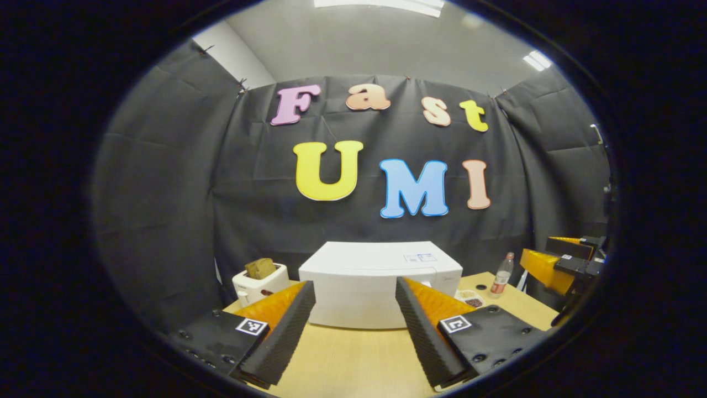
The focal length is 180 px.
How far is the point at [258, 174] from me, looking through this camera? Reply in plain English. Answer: Along the camera's viewing axis, the point at [258, 174] is 80.1 cm out.
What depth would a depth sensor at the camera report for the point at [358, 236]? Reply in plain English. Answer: The camera is separated from the point at [358, 236] by 82.3 cm.
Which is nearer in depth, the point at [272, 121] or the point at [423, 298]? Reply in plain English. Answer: Between the point at [272, 121] and the point at [423, 298], the one closer to the camera is the point at [423, 298].
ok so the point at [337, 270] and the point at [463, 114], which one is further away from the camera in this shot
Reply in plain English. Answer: From the camera's viewpoint, the farther of the point at [337, 270] and the point at [463, 114] is the point at [463, 114].
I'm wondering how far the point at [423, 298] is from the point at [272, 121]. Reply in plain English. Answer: As the crow flies, the point at [272, 121] to the point at [423, 298] is 113.2 cm.
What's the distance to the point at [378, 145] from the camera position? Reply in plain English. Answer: The estimated depth of the point at [378, 145] from the camera is 84.4 cm.
